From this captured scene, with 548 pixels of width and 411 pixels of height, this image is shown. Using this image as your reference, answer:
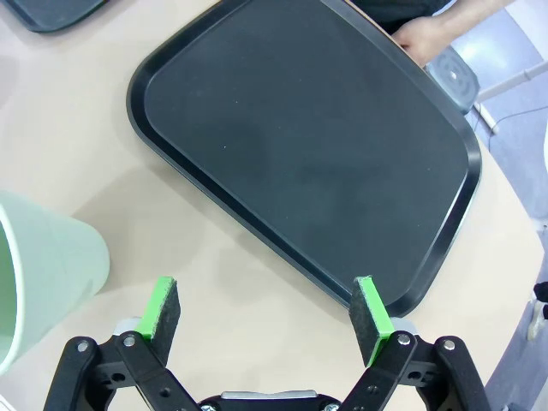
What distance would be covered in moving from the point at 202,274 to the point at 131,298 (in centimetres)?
6.5

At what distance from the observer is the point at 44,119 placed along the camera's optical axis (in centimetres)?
22.3

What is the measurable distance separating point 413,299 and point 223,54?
302 mm

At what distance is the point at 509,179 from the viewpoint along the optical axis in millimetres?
1373

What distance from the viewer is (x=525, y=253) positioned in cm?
35.0

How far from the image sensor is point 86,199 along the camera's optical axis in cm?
23.0

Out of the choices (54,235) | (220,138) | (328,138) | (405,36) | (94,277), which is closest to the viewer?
(54,235)

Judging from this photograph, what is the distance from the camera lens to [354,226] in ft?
0.922

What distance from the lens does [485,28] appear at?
1466 millimetres

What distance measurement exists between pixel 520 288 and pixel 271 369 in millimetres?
375

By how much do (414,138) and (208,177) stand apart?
0.220 metres

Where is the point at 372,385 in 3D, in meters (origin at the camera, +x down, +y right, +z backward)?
(0.047, 0.027, -0.073)

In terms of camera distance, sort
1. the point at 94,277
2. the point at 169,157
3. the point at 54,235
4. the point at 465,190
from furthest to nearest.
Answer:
the point at 465,190
the point at 169,157
the point at 94,277
the point at 54,235

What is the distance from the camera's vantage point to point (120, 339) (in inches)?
3.42

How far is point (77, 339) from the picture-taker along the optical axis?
82 millimetres

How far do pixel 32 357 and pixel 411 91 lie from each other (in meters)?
0.486

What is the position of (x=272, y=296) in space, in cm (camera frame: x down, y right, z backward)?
(7.3, -0.2, -26.2)

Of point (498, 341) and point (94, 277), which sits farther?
point (498, 341)

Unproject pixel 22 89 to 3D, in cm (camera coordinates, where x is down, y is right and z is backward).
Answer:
(-12.3, -25.3, -21.7)

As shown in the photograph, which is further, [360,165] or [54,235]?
[360,165]

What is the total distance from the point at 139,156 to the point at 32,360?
0.224 meters

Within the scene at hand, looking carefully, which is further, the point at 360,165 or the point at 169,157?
the point at 360,165

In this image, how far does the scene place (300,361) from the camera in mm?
263
